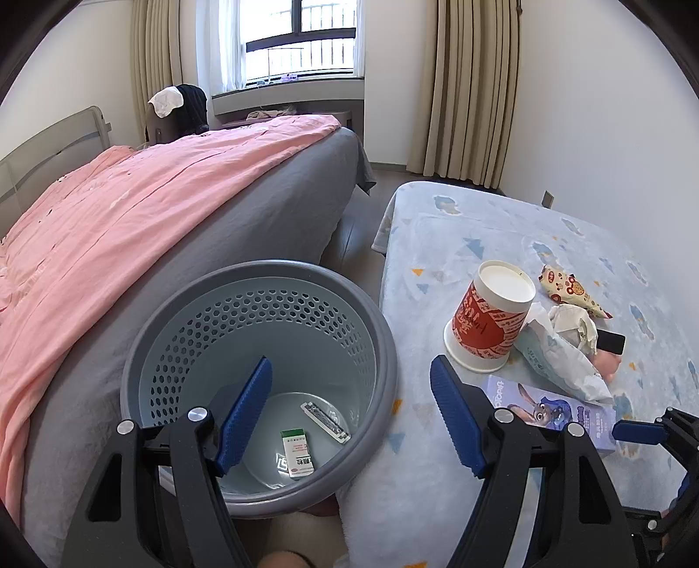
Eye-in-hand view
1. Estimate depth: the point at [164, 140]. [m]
Approximately 1.28 m.
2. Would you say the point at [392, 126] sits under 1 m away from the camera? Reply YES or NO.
NO
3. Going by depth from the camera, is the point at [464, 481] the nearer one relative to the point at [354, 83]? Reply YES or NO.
YES
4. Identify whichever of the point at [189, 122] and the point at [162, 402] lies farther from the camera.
The point at [189, 122] is the farther one.
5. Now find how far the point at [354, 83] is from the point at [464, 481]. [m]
Somewhere around 2.28 m.
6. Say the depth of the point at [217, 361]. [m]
Approximately 0.33 m.
